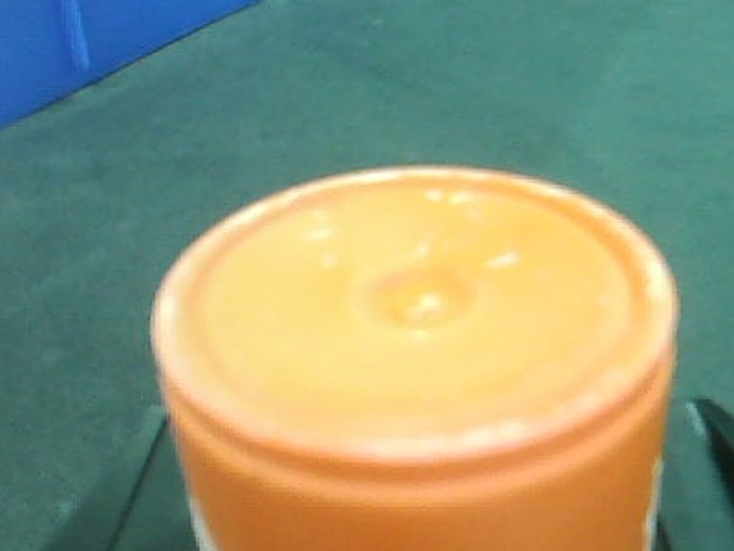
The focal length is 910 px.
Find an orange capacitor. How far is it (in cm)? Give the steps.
Location: (416, 361)
Endpoints: (172, 426), (663, 426)
Size in the image = 663 - 172 = 491 px
True size ≈ 3.8 cm
Depth = focal length × true size / size in the image = 910 × 3.8 / 491 = 7.0 cm
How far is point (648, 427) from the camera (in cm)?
6.9
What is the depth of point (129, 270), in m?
0.389
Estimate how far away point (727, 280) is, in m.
0.392
